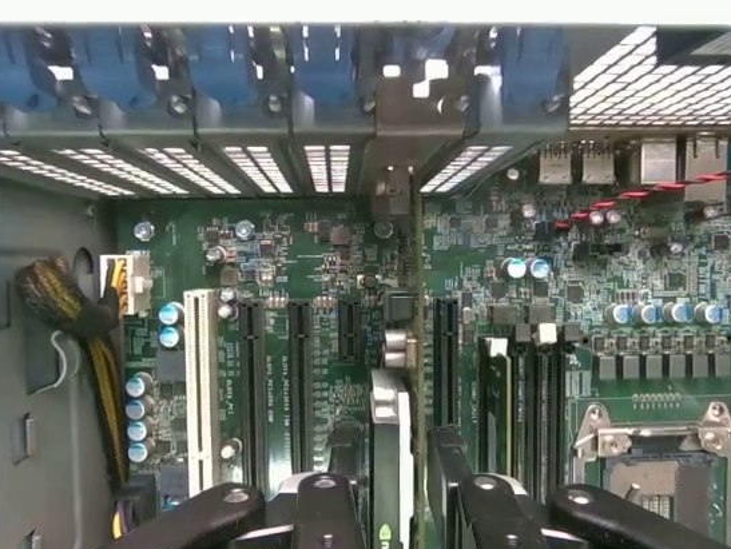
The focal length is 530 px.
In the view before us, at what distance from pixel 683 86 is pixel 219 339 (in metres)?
0.187

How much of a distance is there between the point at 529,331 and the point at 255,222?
0.122 m

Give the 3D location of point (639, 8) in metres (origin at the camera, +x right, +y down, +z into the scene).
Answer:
(0.039, -0.038, 0.075)

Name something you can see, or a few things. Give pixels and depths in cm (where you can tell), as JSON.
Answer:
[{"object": "gpu", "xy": [390, 424]}, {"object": "processor socket", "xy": [652, 438], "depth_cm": 22.9}]

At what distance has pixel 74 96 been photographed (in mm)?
110

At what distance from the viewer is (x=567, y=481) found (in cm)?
22.8

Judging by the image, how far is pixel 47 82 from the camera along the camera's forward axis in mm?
106

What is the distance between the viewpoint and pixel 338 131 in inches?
4.59

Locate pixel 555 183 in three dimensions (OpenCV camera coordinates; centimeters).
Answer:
(7.7, -3.7, 21.3)

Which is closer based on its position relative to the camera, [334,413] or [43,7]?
[43,7]

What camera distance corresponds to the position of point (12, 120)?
0.111m

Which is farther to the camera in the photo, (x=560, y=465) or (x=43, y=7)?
(x=560, y=465)

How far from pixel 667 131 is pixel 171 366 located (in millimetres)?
213

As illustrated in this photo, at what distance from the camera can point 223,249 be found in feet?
0.724

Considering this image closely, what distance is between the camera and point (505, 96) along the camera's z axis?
11.3 cm

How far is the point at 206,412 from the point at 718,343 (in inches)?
8.81

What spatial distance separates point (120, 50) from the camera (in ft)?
0.324

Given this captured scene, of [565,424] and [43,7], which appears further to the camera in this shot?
[565,424]
